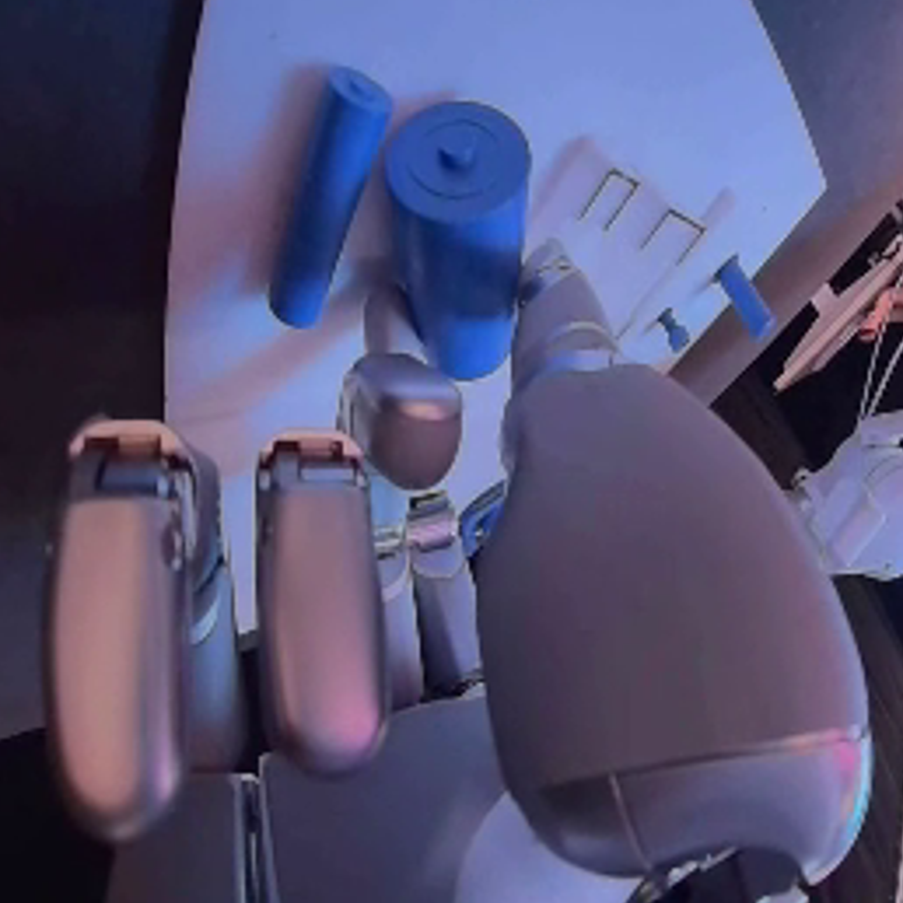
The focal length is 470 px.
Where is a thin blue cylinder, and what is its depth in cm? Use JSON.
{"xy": [330, 194], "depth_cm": 9.0}
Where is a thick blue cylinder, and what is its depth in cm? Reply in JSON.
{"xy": [456, 225], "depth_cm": 9.7}
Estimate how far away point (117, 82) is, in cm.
6.2
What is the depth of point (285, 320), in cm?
10.8
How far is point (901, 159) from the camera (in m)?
0.385
